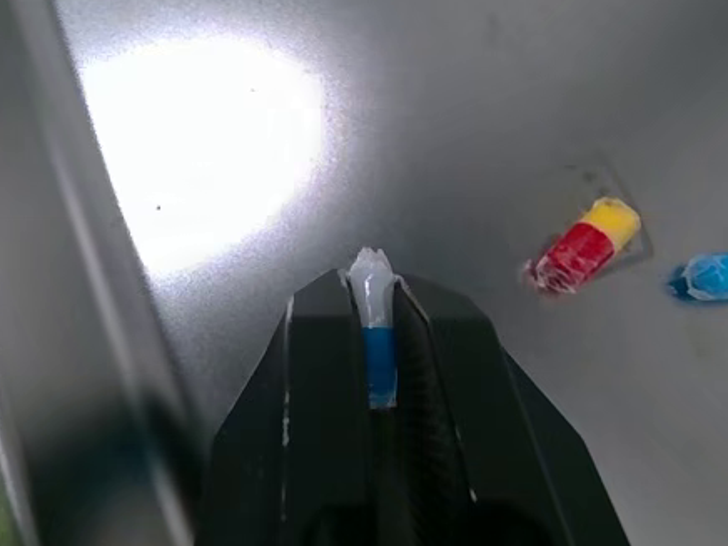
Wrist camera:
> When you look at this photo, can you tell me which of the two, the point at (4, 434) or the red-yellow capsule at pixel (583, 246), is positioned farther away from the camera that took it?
The red-yellow capsule at pixel (583, 246) is farther.
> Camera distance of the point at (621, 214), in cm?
Maybe 11.6 cm.
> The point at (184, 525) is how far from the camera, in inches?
It's 3.7 in away.
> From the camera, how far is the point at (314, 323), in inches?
About 3.2 in from the camera.
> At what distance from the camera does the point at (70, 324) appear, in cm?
Roughly 9.2 cm from the viewpoint.
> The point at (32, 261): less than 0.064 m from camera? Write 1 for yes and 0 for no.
0
